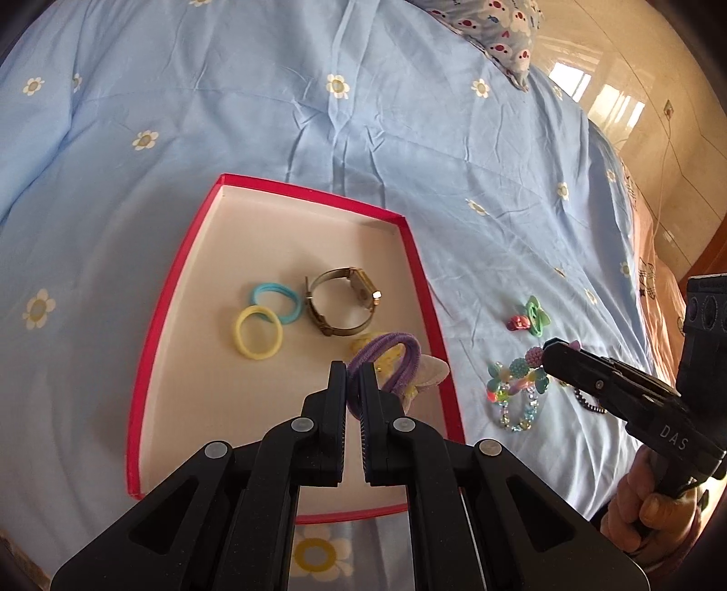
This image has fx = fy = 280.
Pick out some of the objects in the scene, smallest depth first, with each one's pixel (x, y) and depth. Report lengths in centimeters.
- red and white box: [193, 388], 15.7 cm
- blue hair tie: [285, 290], 22.4 cm
- wristwatch: [366, 293], 23.5 cm

